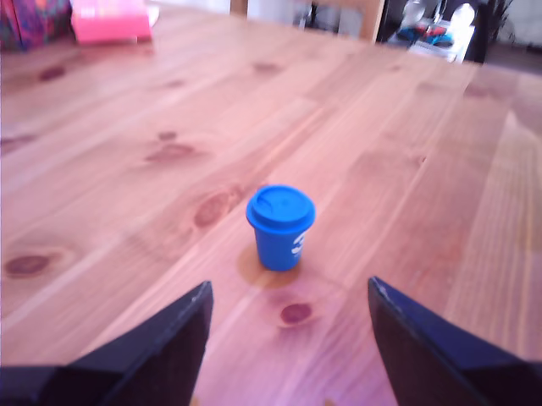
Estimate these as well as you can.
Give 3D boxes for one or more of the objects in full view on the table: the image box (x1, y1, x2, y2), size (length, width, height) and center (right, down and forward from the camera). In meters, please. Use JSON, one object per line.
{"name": "blue toy cup", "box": [246, 185, 316, 272], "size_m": [0.032, 0.030, 0.042], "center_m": [0.005, 0.017, 0.208]}

